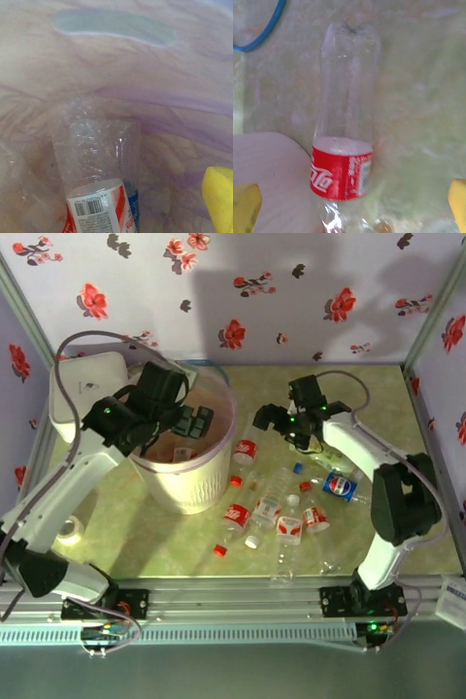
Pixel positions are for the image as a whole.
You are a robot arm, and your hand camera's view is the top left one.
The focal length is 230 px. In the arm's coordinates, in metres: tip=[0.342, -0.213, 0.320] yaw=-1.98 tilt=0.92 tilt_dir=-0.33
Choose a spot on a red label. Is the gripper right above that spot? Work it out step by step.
Red label: pixel (94, 203)
Spot straight below the gripper: (101, 180)
Offset right in the picture ≈ -0.007 m
Offset up in the picture ≈ -0.022 m
Picture right, in the arm's axes = (cos(yaw), sin(yaw)) = (cos(-1.98), sin(-1.98)) = (-0.398, -0.917)
Picture up, in the arm's axes = (-sin(yaw), cos(yaw)) = (0.917, -0.398)
Move = offset right × picture right + offset up × picture up = -0.007 × (-0.398, -0.917) + (-0.022) × (0.917, -0.398) = (-0.017, 0.015) m
Goal = tip + move = (0.342, -0.213) + (-0.017, 0.015) = (0.325, -0.198) m
Length of the move = √((-0.017)² + 0.015²) = 0.023 m
Lined up (within 0.02 m)? 0.023 ≥ 0.02, so no
